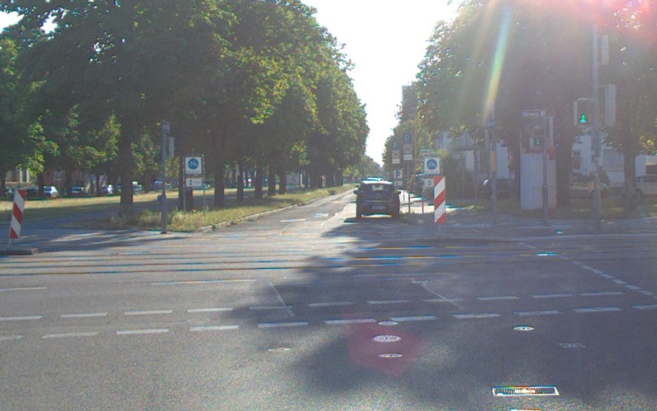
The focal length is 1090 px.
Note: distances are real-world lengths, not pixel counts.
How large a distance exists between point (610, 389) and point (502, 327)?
3120 mm

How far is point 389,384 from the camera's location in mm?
8290

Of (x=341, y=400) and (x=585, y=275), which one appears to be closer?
(x=341, y=400)

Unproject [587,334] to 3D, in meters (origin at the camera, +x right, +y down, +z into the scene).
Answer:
(2.51, 1.20, 10.42)

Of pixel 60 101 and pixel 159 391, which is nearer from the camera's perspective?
pixel 159 391

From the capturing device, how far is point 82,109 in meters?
36.3

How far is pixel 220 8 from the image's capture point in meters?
46.7

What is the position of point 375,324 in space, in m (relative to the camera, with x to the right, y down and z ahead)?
(0.50, 1.18, 11.41)

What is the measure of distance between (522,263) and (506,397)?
32.3 ft

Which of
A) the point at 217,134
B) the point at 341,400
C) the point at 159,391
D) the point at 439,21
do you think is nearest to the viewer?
the point at 341,400

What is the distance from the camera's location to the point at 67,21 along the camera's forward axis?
36.8 metres

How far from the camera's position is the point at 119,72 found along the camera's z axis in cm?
3606

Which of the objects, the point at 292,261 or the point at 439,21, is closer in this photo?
the point at 292,261

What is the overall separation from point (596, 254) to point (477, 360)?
1004cm

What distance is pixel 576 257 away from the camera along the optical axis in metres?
18.1

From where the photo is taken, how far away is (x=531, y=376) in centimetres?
851

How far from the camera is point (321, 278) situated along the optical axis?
15835mm

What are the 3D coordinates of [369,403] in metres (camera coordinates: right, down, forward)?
(0.29, 1.32, 7.68)

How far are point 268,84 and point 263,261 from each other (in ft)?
116

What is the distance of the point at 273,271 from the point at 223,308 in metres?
4.07

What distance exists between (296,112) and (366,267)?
61972 millimetres

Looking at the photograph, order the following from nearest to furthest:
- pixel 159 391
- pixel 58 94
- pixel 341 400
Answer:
pixel 341 400 → pixel 159 391 → pixel 58 94

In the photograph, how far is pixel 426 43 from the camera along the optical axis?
56.4m
